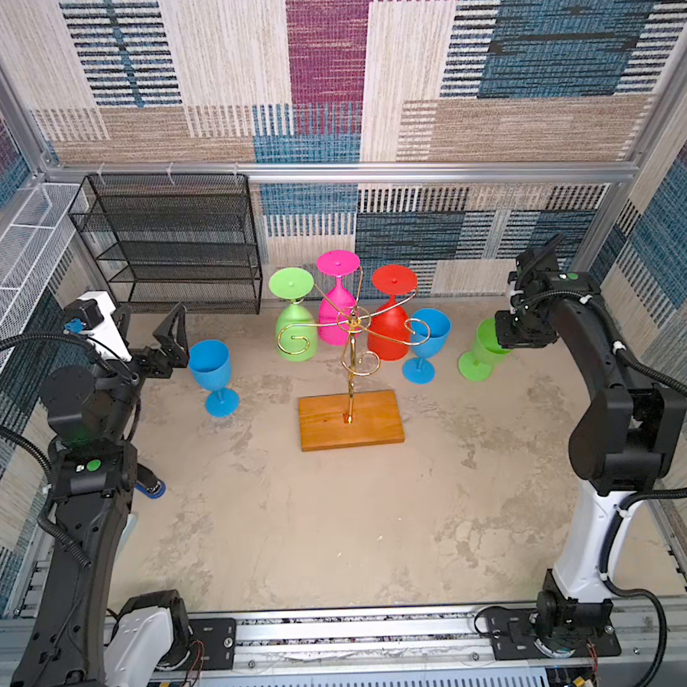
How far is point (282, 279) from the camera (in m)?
0.799
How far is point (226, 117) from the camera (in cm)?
88.6
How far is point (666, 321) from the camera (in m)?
0.905
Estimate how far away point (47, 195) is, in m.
0.927
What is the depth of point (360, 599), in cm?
79.3
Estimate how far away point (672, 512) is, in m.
0.904
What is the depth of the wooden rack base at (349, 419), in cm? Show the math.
Edges: (298, 424), (400, 414)
Real size ~ 22.0 cm
Size in pixels = sqrt((400 - 298)**2 + (424 - 414)**2) = 102 px
Focal length ~ 470 px
Distance from the camera = focal length * real size / size in pixels = 470 * 22.0 / 102 = 101.4 cm
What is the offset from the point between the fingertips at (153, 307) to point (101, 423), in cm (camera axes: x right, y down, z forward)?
-1.0, 14.7, -13.6
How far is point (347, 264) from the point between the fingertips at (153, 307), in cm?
33.0
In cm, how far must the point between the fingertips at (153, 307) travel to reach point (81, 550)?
33.9
